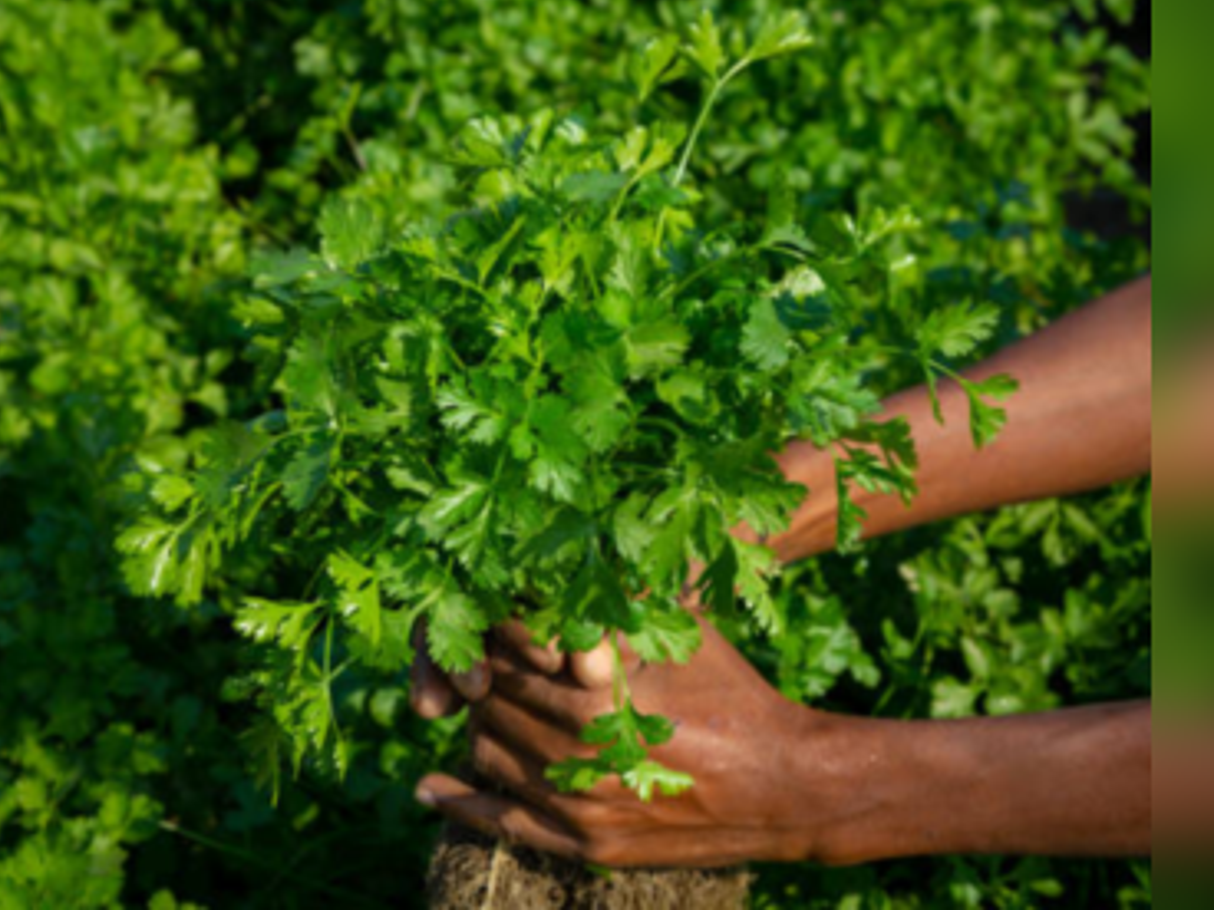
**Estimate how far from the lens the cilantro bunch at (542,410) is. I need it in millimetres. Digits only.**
691

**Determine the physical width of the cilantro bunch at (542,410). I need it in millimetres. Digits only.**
310

